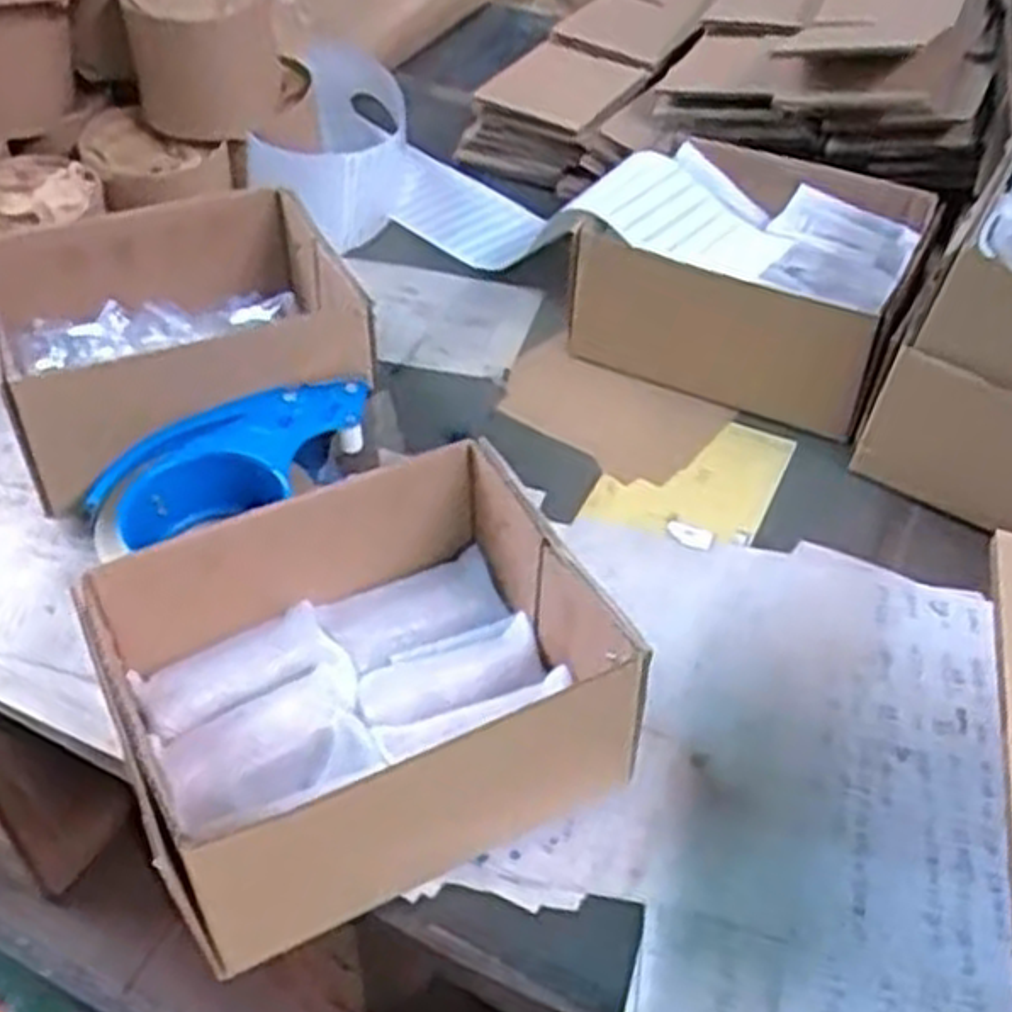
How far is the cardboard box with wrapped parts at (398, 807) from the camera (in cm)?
46.6
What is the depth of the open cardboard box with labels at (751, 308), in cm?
72.3
